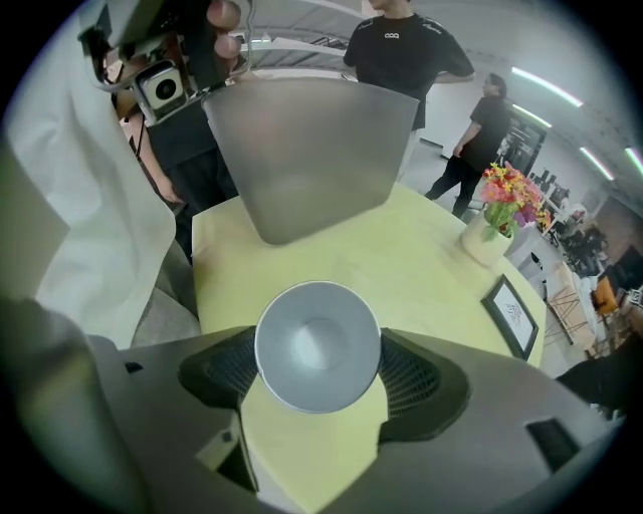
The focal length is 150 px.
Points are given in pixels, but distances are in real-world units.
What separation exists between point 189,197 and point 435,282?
979 mm

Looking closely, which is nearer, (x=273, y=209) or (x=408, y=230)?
(x=273, y=209)

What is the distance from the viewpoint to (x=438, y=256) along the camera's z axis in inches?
10.63

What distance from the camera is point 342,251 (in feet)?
0.926

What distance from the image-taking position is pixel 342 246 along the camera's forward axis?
0.952ft

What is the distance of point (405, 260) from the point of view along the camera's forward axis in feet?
0.874

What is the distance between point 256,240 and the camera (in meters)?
0.305

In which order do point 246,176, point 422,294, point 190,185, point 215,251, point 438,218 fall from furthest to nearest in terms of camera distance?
point 190,185 > point 438,218 > point 215,251 > point 422,294 > point 246,176

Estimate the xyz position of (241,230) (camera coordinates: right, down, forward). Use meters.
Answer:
(-0.181, -0.050, 0.327)

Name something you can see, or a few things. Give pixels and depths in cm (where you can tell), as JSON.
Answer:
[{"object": "pale yellow-green table", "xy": [423, 262], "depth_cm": 26.2}, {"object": "plain grey round cup", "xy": [317, 345]}]

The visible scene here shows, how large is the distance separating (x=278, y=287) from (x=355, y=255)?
0.147 meters

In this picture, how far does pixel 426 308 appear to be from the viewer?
0.678 feet

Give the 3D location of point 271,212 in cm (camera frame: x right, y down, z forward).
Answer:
(-7.5, -6.2, 22.8)

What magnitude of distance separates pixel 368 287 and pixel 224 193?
0.849m

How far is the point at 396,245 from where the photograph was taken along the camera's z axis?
29.0 cm

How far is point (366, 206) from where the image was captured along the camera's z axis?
34.4cm

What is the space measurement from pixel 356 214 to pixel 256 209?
222mm

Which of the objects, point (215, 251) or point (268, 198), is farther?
point (215, 251)
